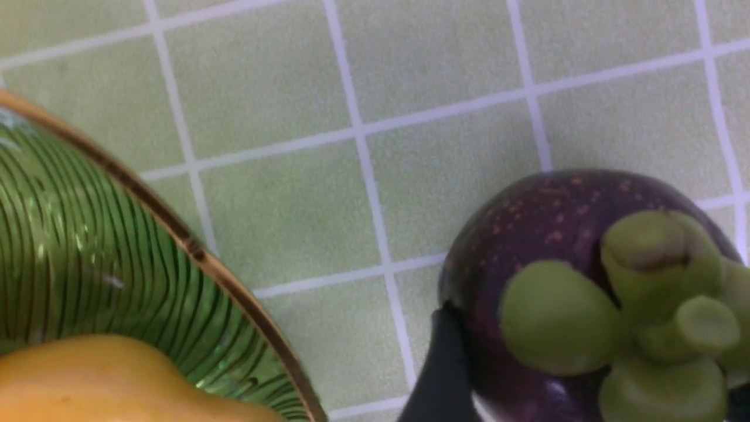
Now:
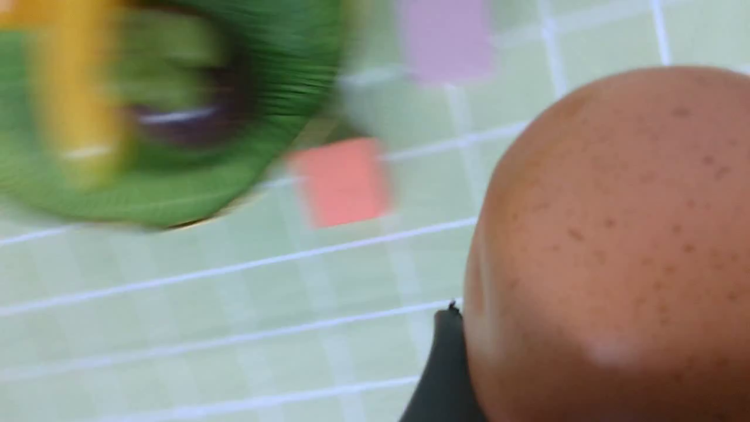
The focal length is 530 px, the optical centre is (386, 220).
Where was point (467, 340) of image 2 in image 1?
on the gripper
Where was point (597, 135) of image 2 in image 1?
moved
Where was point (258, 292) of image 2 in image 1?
out of view
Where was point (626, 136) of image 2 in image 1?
moved
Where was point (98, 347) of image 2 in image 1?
out of view
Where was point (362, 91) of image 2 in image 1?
out of view
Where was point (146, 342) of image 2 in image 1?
out of view
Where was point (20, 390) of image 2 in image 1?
out of view
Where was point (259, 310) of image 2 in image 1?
out of view
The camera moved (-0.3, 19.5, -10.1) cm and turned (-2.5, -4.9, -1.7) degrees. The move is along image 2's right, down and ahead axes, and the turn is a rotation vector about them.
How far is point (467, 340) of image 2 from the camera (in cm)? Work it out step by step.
In image 1: it moves with the camera, so can't triangulate
Depth by eye ~ 9.4 cm
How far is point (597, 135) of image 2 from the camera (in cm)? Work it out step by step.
In image 1: it moved, so can't triangulate
Depth by eye ~ 7.9 cm
